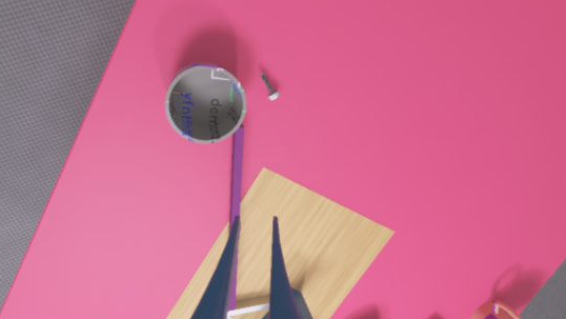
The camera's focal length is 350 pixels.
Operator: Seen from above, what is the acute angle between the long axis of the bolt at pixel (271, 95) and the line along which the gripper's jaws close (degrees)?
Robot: 60
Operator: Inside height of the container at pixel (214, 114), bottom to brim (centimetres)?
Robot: 4.3
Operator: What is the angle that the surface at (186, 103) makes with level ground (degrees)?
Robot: 0
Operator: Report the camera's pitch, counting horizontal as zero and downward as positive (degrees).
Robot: 61
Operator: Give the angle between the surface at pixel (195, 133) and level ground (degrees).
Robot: 86
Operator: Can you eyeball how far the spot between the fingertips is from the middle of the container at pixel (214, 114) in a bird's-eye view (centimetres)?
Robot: 0.7
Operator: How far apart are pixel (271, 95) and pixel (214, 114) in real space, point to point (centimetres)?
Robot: 7.2
